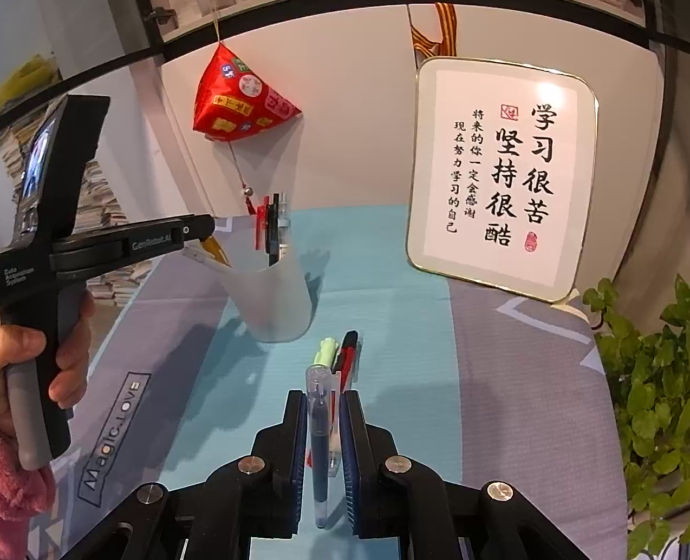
Operator: Depth of the spot at (571, 282) from the viewer in cm?
Robot: The camera is 29.3 cm from the spot at (571, 282).
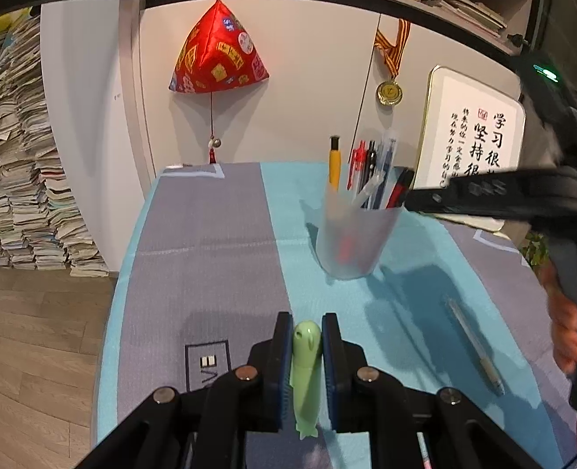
Operator: Depth of the spot at (86, 247) from the viewer in cm?
Robot: The camera is 78.6 cm from the spot at (86, 247).
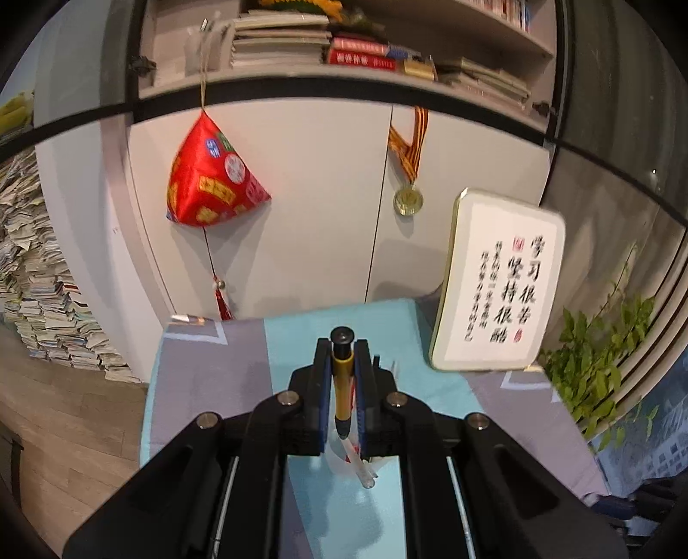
Operator: Depth of the spot at (392, 210) from the viewer in cm?
Robot: The camera is 56.3 cm from the spot at (392, 210).
